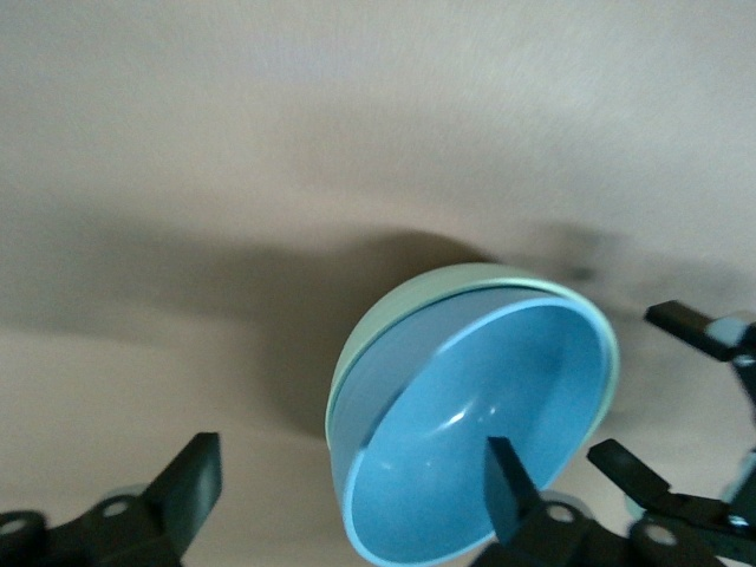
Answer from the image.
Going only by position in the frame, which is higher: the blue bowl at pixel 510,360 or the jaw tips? the blue bowl at pixel 510,360
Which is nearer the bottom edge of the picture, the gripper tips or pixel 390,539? pixel 390,539
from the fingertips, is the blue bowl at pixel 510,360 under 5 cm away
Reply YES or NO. NO
